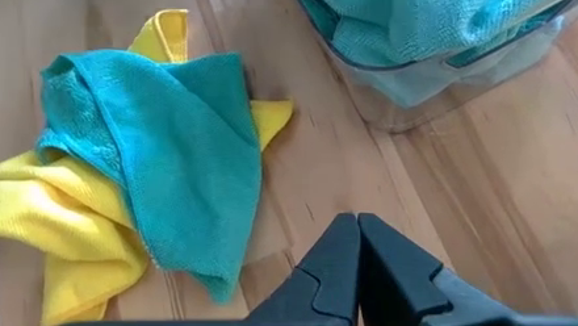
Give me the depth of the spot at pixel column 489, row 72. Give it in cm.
27.7 cm.
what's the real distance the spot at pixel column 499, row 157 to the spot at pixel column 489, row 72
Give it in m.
0.057 m.
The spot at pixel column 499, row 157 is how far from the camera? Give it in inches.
10.6 in.
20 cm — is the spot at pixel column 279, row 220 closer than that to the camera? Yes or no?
No.
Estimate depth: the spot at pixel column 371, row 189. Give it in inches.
11.3 in.
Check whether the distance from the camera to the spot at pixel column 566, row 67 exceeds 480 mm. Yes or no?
No.
